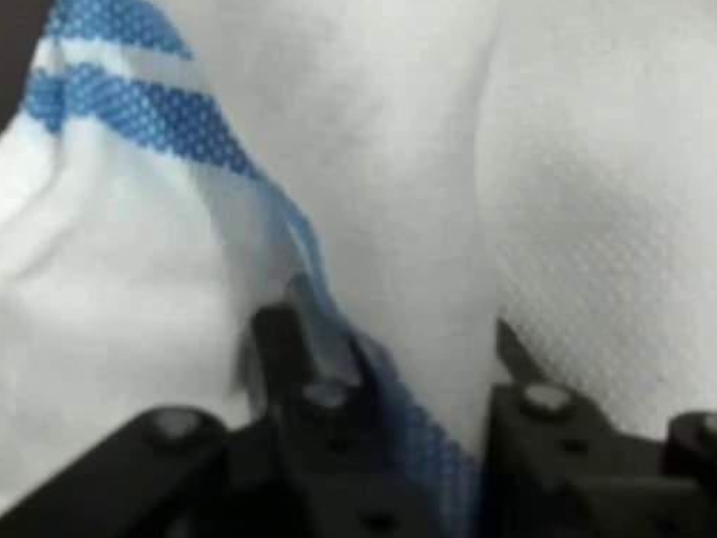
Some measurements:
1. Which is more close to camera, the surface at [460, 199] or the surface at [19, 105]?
The surface at [460, 199]
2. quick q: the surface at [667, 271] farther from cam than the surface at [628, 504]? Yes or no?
Yes
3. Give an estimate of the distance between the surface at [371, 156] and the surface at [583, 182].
~1.1 inches
